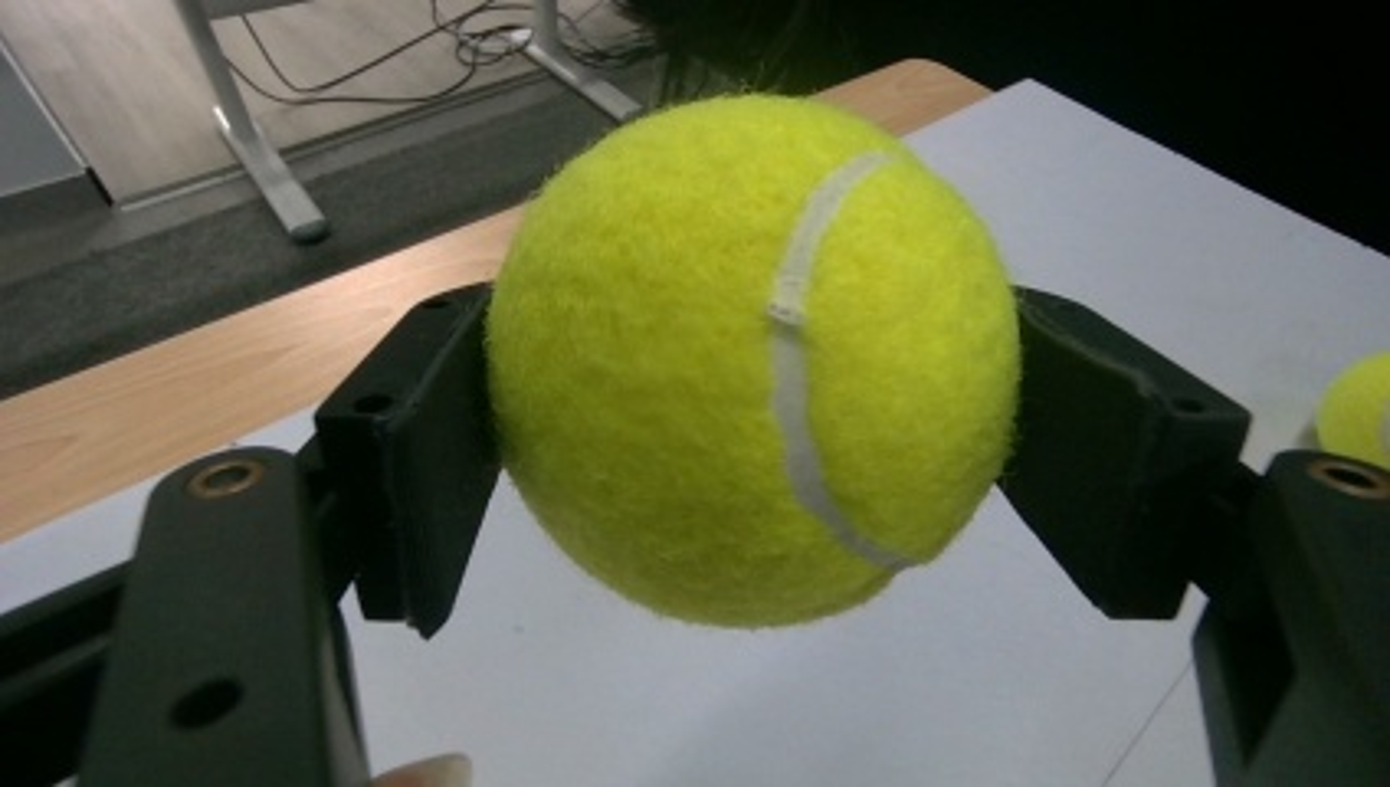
<question>Please work out how wide the tennis ball located at (755, 319) is. Tell me briefly.</question>
<answer>Approximately 2.6 inches.</answer>
<question>Camera-to-tennis ball located at (755, 319) range? Tell me briefly.</question>
<answer>Roughly 2.9 inches.</answer>
